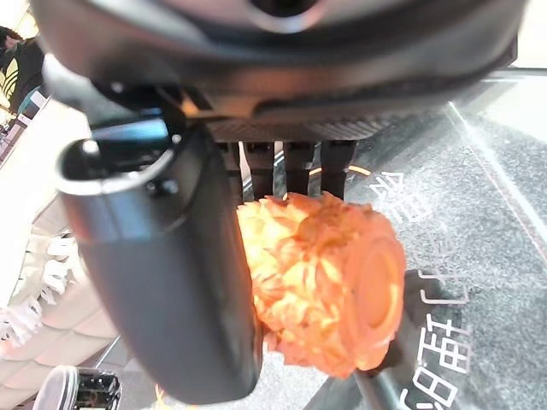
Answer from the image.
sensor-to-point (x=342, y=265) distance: 93 millimetres.
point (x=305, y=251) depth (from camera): 96 millimetres.
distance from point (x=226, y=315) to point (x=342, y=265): 48 millimetres.
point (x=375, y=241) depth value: 105 millimetres.
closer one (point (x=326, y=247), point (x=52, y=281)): Point (x=326, y=247).
